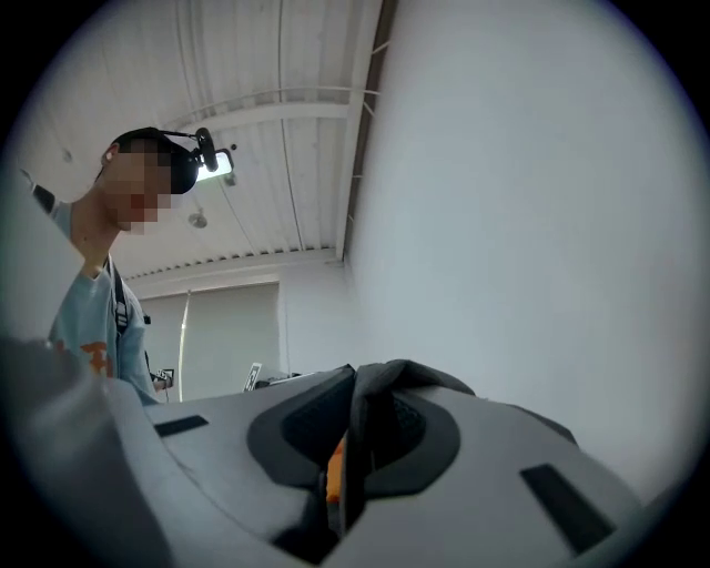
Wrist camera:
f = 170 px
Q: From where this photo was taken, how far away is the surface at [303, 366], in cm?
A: Maybe 197.1cm.
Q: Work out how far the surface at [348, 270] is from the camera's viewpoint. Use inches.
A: Depth: 101.9in.
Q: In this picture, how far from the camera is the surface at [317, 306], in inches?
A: Depth: 92.5in.
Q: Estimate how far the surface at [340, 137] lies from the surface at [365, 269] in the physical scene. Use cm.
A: 134.9cm or so.
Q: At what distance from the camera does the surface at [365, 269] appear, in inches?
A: 68.8in from the camera.
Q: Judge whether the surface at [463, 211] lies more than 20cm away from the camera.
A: Yes.
